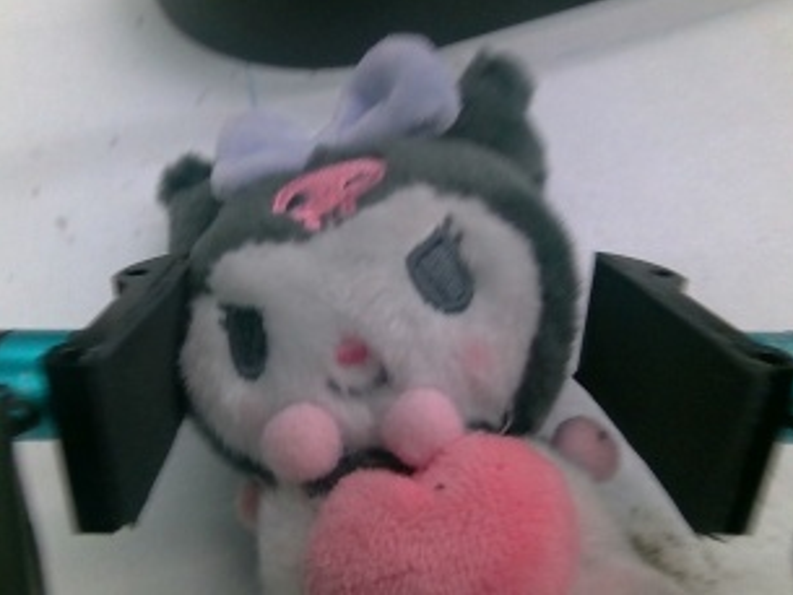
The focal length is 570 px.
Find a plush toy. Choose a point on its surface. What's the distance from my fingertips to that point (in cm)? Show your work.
Where the fingertips would meet: at (388, 320), depth ~ 11.4 cm
Plush toy: at (370, 232), depth ~ 8.1 cm
Forward = object depth - fingertip depth = 8.1 - 11.4 = -3.3 cm
Right of the fingertips ~ -0.5 cm
Down from the fingertips ~ -1.5 cm
Straight-line distance = sqrt(forward**2 + right**2 + down**2) = sqrt((-3.3)**2 + (-0.5)**2 + (-1.5)**2) = 3.7 cm
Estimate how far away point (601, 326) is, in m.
0.09
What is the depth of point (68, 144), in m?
0.17
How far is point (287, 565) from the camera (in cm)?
7.4
